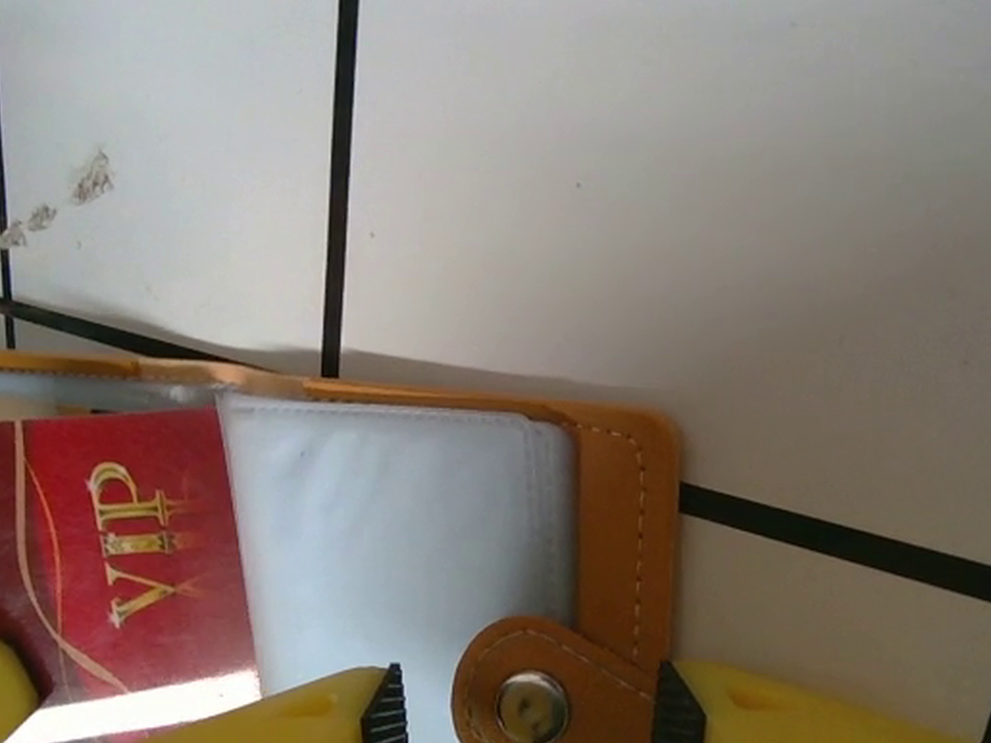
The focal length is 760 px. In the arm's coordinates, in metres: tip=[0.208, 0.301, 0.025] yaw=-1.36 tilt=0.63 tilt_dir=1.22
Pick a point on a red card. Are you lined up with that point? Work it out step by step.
Red card: pixel (93, 551)
Where the gripper would land if lowered vertically: (545, 692)
Offset right in the picture ≈ -0.084 m
Offset up in the picture ≈ 0.009 m
Picture right, in the arm's axes = (cos(yaw), sin(yaw)) = (cos(-1.36), sin(-1.36)) = (0.209, -0.978)
Picture up, in the arm's axes = (-sin(yaw), cos(yaw)) = (0.978, 0.209)
Move = offset right × picture right + offset up × picture up = -0.084 × (0.209, -0.978) + 0.009 × (0.978, 0.209) = (-0.009, 0.084) m
Goal = tip + move = (0.208, 0.301) + (-0.009, 0.084) = (0.199, 0.385) m
Length of the move = √((-0.009)² + 0.084²) = 0.084 m
Lined up (within 0.02 m)? 0.084 ≥ 0.02, so no
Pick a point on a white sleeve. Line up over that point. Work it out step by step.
White sleeve: pixel (383, 530)
Where the gripper would land if lowered vertically: (545, 692)
Offset right in the picture ≈ -0.028 m
Offset up in the picture ≈ 0.016 m
Picture right, in the arm's axes = (cos(yaw), sin(yaw)) = (cos(-1.36), sin(-1.36)) = (0.209, -0.978)
Picture up, in the arm's axes = (-sin(yaw), cos(yaw)) = (0.978, 0.209)
Move = offset right × picture right + offset up × picture up = -0.028 × (0.209, -0.978) + 0.016 × (0.978, 0.209) = (0.010, 0.031) m
Goal = tip + move = (0.208, 0.301) + (0.010, 0.031) = (0.218, 0.332) m
Length of the move = √(0.010² + 0.031²) = 0.033 m
Lined up before moving (within 0.02 m)? 0.033 ≥ 0.02, so no
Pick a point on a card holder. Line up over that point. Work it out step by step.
Card holder: pixel (620, 512)
Where the gripper would land if lowered vertically: (545, 692)
Offset right in the picture ≈ 0.007 m
Offset up in the picture ≈ 0.022 m
Picture right, in the arm's axes = (cos(yaw), sin(yaw)) = (cos(-1.36), sin(-1.36)) = (0.209, -0.978)
Picture up, in the arm's axes = (-sin(yaw), cos(yaw)) = (0.978, 0.209)
Move = offset right × picture right + offset up × picture up = 0.007 × (0.209, -0.978) + 0.022 × (0.978, 0.209) = (0.023, -0.002) m
Goal = tip + move = (0.208, 0.301) + (0.023, -0.002) = (0.231, 0.299) m
Length of the move = √(0.023² + (-0.002)²) = 0.023 m
Lined up before moving (within 0.02 m)? 0.023 ≥ 0.02, so no
